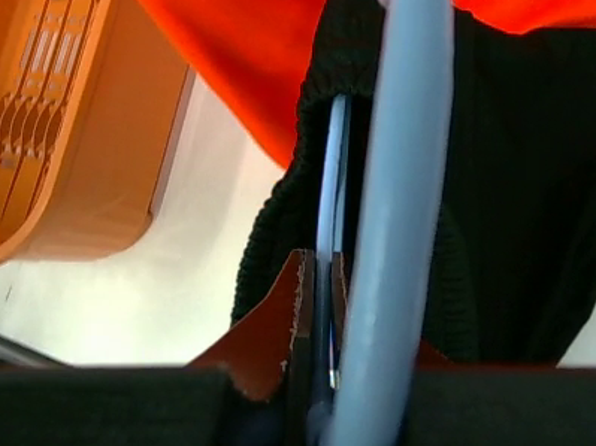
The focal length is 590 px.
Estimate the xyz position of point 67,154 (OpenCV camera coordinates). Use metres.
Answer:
(-0.168, -0.051, 0.434)

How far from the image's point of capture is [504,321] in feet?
1.424

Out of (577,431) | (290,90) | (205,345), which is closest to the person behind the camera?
(577,431)

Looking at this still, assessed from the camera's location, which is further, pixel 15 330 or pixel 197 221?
pixel 15 330

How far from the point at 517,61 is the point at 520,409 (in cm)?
46.0

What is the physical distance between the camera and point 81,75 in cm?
43.3

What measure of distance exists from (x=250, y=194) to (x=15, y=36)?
34.5 cm

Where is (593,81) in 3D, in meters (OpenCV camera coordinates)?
(0.235, -0.113, 0.445)

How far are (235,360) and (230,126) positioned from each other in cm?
51.1

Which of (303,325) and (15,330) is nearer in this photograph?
(303,325)

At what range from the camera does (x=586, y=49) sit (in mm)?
444

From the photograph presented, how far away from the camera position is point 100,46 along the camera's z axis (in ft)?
1.445

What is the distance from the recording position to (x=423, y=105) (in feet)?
0.198

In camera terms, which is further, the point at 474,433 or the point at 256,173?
the point at 256,173

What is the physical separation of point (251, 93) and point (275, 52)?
0.034 m

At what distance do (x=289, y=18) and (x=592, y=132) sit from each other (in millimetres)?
251

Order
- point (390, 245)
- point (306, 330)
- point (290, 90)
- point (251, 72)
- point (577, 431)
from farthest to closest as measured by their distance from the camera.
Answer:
point (290, 90)
point (251, 72)
point (306, 330)
point (390, 245)
point (577, 431)

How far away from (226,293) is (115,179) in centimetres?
14.3

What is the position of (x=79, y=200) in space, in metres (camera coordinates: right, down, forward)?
(-0.170, -0.018, 0.467)

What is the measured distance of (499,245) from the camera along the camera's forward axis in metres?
0.441

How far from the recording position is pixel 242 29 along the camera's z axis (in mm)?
382

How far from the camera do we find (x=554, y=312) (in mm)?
427

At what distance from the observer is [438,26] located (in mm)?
63
